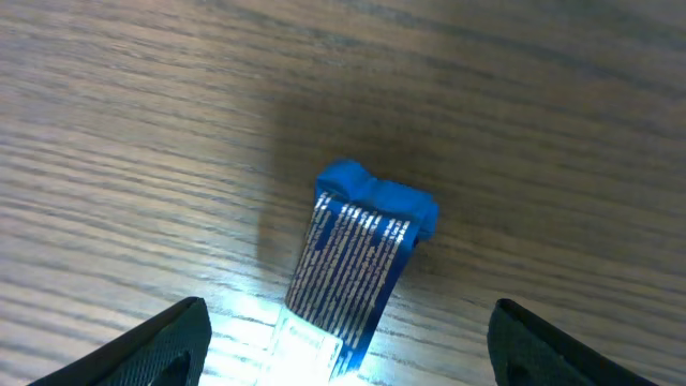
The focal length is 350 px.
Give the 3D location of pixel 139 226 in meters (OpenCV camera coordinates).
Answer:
(-0.076, 0.012, 0.127)

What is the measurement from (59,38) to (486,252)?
0.17 meters

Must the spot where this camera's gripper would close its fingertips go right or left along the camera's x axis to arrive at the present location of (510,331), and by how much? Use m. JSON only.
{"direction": "right", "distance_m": 0.041}

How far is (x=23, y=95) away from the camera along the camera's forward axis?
12.7 centimetres

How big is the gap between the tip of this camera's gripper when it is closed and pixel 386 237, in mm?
25

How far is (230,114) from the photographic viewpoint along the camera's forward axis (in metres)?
0.12

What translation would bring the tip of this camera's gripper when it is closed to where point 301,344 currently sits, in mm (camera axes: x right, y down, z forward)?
(-12, 11, 7)

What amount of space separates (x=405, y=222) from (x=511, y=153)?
0.05 metres

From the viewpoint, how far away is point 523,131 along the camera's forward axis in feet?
0.37

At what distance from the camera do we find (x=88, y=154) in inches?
5.00

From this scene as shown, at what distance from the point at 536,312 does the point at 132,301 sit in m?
0.15

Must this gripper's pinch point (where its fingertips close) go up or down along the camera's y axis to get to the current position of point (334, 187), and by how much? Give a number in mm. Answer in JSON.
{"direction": "up", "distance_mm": 36}

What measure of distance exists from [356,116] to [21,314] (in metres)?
0.15

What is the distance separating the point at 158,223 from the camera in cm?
12.7

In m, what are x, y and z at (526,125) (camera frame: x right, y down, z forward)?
(0.060, -0.022, 0.114)

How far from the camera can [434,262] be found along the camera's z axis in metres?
0.12

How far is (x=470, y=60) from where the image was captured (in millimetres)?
114

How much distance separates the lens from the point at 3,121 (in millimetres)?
129

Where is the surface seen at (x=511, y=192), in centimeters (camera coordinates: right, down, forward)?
(5.5, 0.0, 11.6)

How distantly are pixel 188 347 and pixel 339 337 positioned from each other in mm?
40

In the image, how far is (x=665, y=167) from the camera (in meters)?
0.11

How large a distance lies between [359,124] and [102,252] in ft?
0.35
